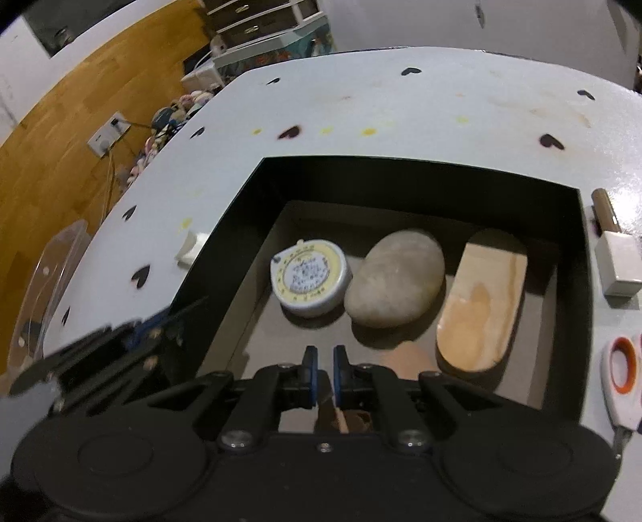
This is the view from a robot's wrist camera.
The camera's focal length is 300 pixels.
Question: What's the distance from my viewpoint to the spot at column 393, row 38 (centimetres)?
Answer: 77.7

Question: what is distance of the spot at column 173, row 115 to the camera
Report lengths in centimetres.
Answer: 81.2

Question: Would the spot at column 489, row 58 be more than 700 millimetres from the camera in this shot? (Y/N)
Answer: N

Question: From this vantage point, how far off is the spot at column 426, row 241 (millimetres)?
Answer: 165

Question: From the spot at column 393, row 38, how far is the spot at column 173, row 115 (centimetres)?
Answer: 80.4

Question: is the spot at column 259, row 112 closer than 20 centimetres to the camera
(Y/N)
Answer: N

